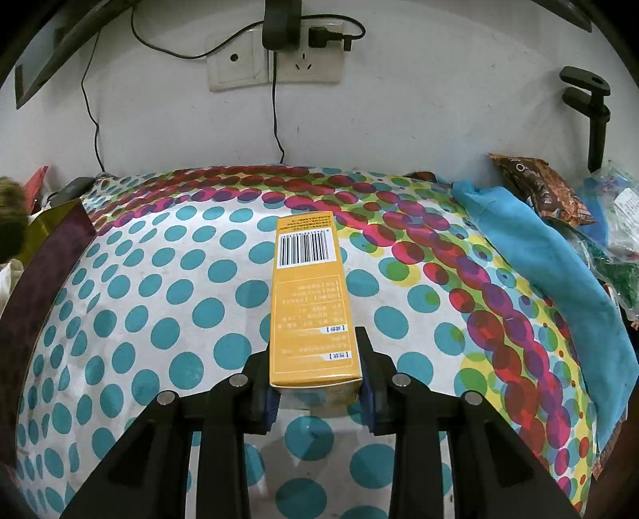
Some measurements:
1. Is the point at [288, 449] nearer the camera than the point at [266, 130] is? Yes or no?
yes
2. Is the point at [451, 352] nearer the camera than the point at [293, 466] is? Yes or no?
no
3. Is the point at [524, 306] nearer the camera than the point at [140, 371] is? Yes or no?
no
4. What's the depth of the point at [410, 301] in this frame? Report lengths in cm. No need to be exact. Leave out the unit.
16
5. Let me check the distance from the point at [293, 466] to the point at [140, 371]. Report lengths in cm. No need to be exact. Leave out the unit.
11
6. What distance separates the point at [524, 306] from the point at [451, 352]? Report lengths in cm. No need to be exact. Leave out the unit.
10
7. Please give distance of the point at [288, 449] from the point at [410, 301]. Report lengths in cm. No need to be exact. Leave out the unit.
12
